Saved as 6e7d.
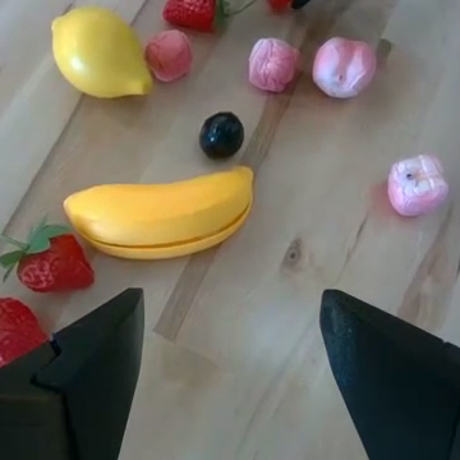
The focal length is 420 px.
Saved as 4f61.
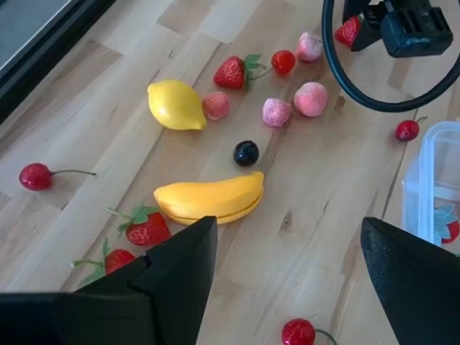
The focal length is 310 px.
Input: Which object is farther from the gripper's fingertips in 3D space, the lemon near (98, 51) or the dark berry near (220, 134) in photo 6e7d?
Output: the lemon
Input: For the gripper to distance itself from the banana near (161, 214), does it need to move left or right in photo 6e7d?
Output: right
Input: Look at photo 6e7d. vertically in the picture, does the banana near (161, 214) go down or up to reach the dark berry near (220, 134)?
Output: up
